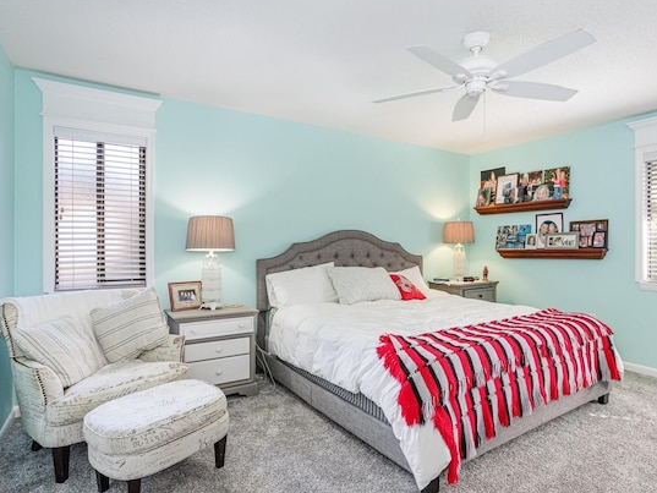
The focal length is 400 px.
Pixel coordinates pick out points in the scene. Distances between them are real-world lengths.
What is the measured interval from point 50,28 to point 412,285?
11.1ft

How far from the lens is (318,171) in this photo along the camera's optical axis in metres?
4.13

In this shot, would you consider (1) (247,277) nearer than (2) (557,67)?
No

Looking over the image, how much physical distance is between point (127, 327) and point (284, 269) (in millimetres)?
1561

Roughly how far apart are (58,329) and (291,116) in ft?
8.37

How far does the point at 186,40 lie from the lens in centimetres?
245

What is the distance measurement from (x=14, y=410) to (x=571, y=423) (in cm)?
378

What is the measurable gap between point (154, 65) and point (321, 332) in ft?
7.07

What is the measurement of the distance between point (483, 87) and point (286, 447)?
7.92ft

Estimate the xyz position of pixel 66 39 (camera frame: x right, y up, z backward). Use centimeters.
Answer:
(-158, 125, -251)

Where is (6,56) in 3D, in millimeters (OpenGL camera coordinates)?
(-2090, 1236, -2721)

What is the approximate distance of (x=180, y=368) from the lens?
96.9 inches

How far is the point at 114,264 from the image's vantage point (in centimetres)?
325

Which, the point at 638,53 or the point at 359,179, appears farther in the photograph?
the point at 359,179

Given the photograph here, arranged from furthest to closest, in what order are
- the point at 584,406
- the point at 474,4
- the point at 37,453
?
1. the point at 584,406
2. the point at 37,453
3. the point at 474,4

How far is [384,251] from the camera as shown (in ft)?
14.6

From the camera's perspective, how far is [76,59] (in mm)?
2755

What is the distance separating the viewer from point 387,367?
79.2 inches

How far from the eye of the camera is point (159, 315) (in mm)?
2691

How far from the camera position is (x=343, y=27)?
88.0 inches

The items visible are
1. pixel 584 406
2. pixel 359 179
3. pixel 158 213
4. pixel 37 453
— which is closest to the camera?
pixel 37 453

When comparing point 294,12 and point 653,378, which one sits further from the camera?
point 653,378

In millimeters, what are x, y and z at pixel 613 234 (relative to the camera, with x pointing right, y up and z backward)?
(2819, 120, -3755)
